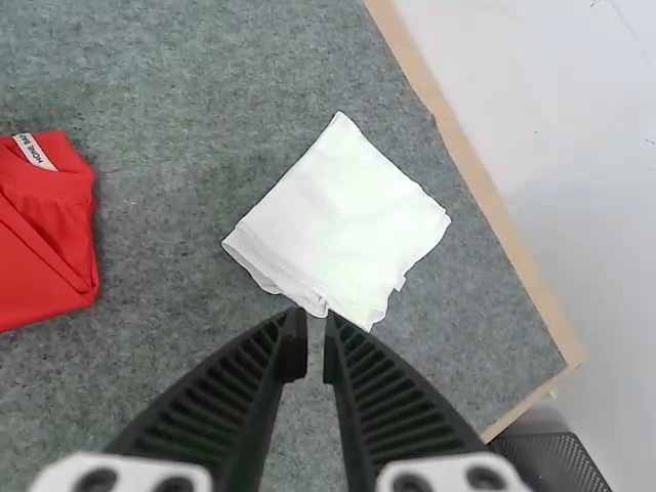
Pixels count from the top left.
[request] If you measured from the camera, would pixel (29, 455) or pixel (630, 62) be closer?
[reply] pixel (29, 455)
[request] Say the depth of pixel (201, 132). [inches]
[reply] 15.3
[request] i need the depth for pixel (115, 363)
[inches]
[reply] 11.9
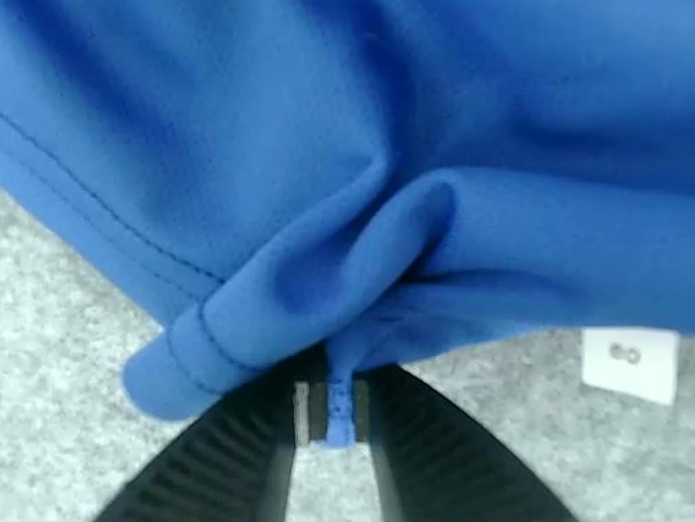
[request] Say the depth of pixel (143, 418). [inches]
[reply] 5.2
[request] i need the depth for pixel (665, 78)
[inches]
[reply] 3.8
